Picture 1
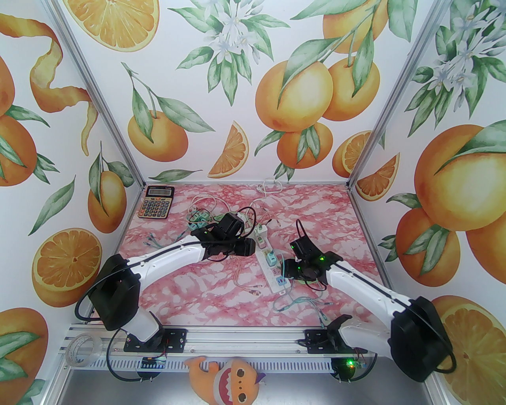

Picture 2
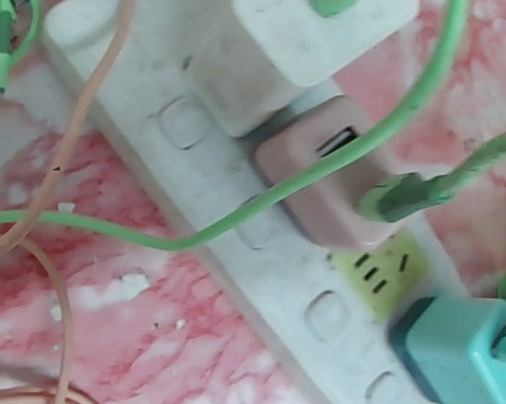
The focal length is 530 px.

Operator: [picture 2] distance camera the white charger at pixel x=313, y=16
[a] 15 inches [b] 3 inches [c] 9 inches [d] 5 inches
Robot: [d] 5 inches
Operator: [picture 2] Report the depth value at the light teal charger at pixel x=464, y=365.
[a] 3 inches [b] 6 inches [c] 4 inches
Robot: [b] 6 inches
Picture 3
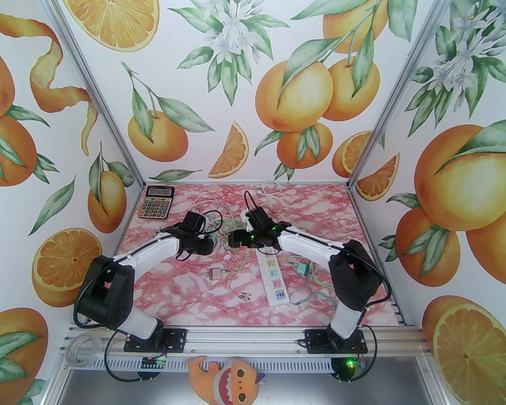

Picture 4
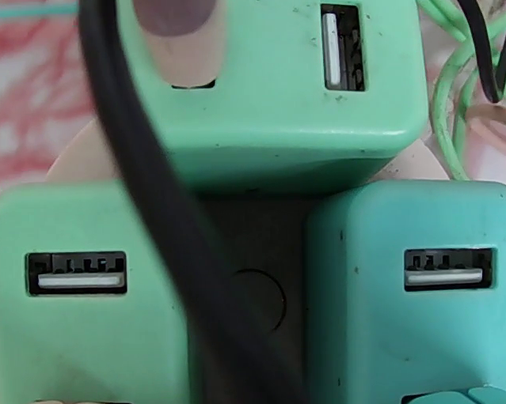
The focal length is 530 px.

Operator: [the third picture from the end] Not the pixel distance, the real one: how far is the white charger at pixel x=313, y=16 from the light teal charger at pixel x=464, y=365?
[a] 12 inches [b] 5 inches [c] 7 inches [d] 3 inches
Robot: [b] 5 inches
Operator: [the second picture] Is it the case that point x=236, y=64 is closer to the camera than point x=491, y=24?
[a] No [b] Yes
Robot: [b] Yes
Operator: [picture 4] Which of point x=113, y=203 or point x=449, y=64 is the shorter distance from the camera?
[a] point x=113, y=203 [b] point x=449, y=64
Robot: [a] point x=113, y=203
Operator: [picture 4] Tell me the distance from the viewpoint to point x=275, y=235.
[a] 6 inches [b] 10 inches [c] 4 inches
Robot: [c] 4 inches
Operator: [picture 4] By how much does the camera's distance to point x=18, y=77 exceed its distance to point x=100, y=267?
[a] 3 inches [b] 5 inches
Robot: [a] 3 inches
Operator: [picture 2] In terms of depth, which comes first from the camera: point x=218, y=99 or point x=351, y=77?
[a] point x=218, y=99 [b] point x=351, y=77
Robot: [a] point x=218, y=99
